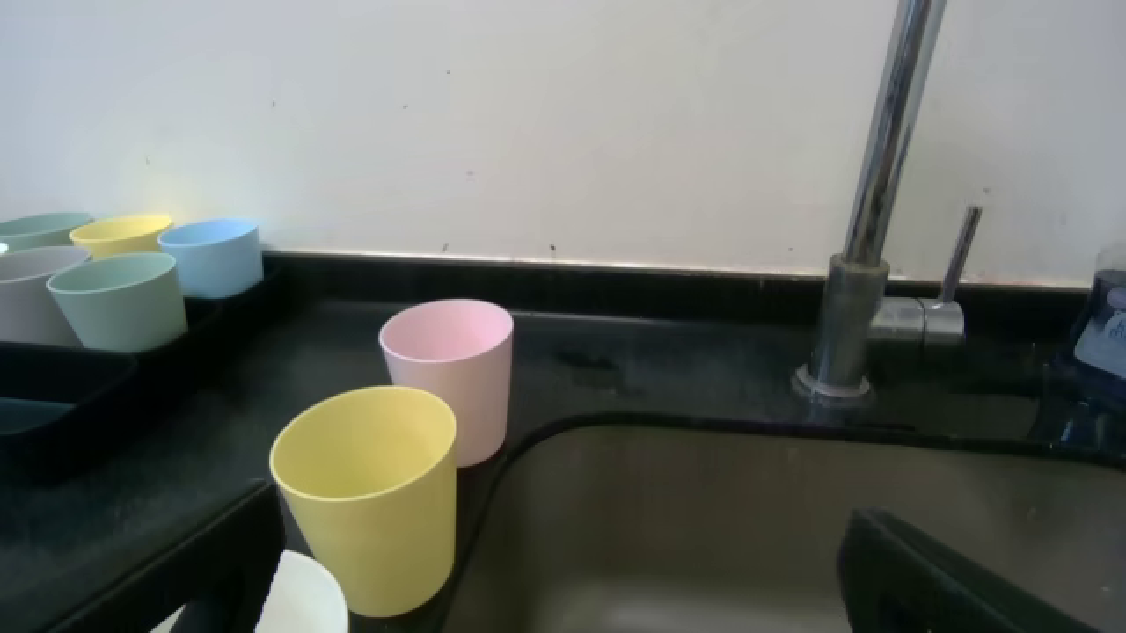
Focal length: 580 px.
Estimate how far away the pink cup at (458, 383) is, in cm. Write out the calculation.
True size ≈ 6.4 cm
Edges: (394, 383), (509, 383)
Size in the image = 509 - 394 = 115 px
Distance = focal length · true size / size in the image = 580 · 6.4 / 115 = 32.3 cm
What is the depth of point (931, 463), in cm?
35.5
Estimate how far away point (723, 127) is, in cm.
45.2
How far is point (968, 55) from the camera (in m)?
0.41
